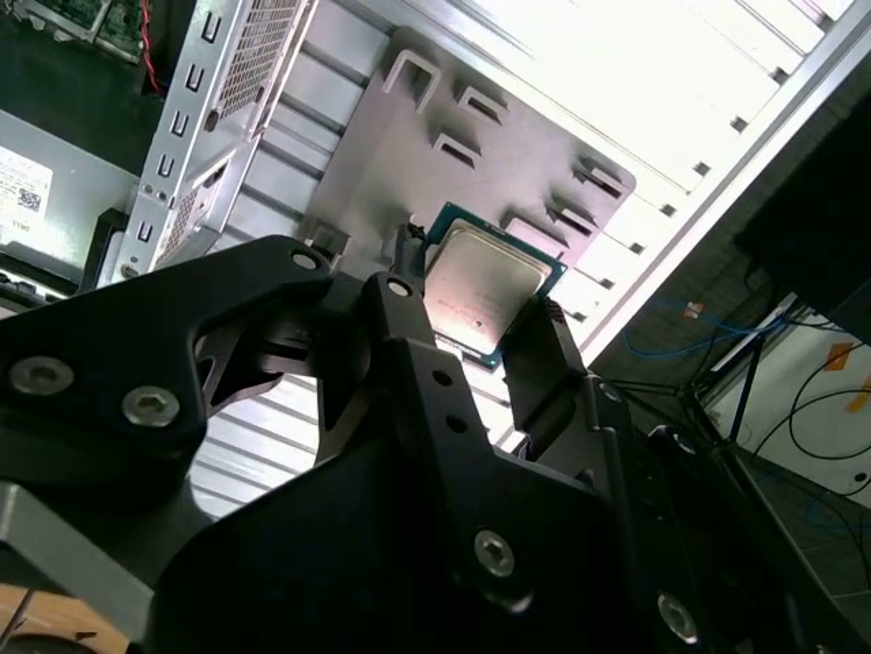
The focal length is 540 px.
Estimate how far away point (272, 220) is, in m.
0.445
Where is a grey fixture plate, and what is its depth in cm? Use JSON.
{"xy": [433, 136], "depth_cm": 40.4}
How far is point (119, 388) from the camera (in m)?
0.065
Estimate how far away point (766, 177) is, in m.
1.277
